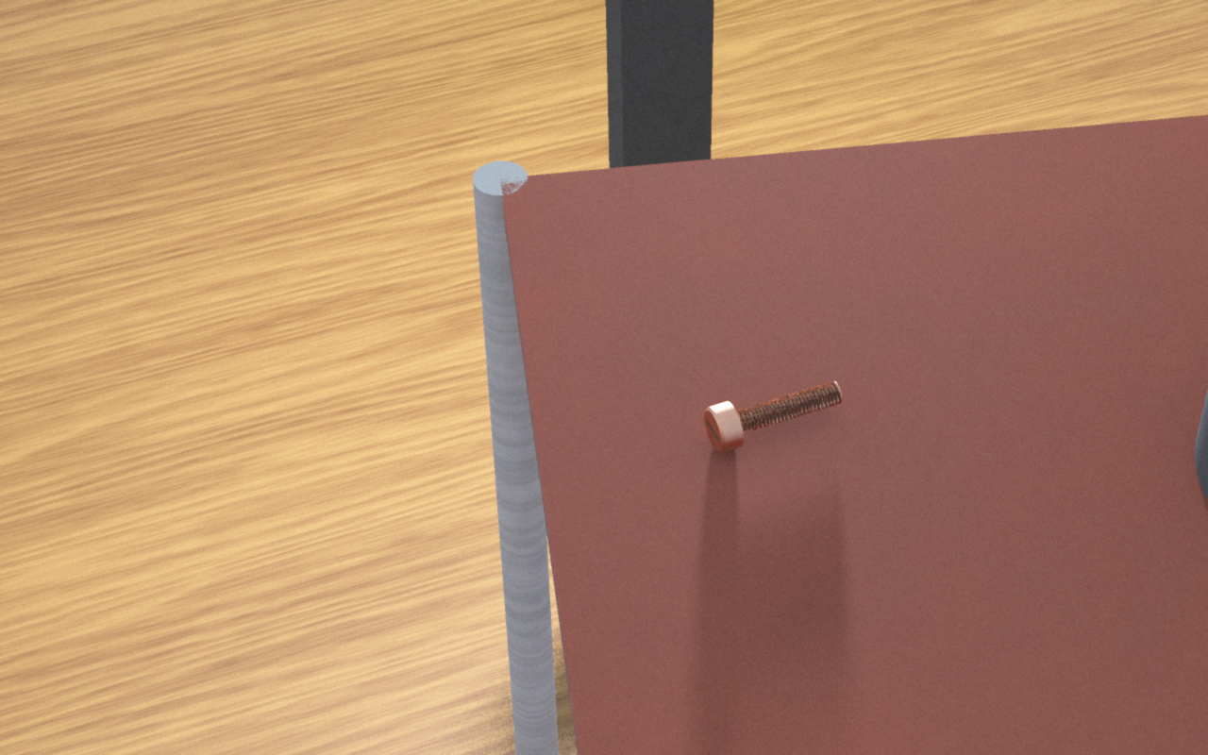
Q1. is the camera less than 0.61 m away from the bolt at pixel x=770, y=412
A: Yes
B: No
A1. A: Yes

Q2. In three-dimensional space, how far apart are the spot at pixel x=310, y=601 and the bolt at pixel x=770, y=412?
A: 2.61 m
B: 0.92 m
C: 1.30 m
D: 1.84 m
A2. D: 1.84 m

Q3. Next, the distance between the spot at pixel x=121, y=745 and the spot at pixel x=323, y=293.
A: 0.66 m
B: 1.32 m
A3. A: 0.66 m

